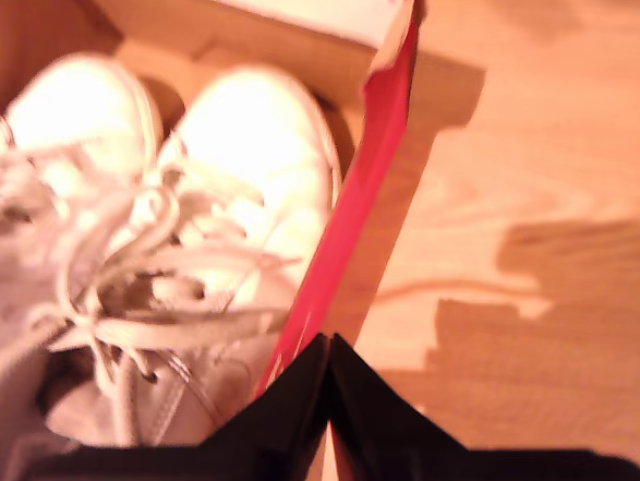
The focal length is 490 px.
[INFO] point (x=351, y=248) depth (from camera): 25 centimetres.
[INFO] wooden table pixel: (x=543, y=143)
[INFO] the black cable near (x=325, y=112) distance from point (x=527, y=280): Black cable not found.
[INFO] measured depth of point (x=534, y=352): 24 centimetres.
